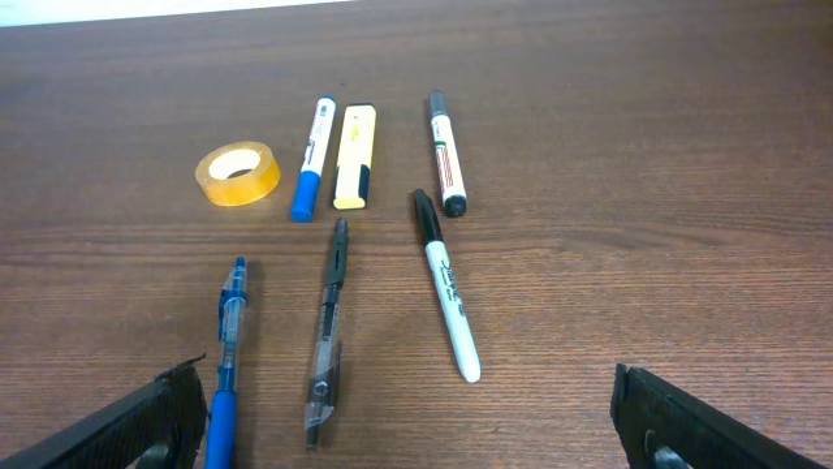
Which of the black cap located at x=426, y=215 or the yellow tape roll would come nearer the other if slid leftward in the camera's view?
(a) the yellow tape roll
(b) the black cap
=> (b) the black cap
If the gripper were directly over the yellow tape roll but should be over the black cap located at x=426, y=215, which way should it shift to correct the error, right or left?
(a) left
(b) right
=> (b) right
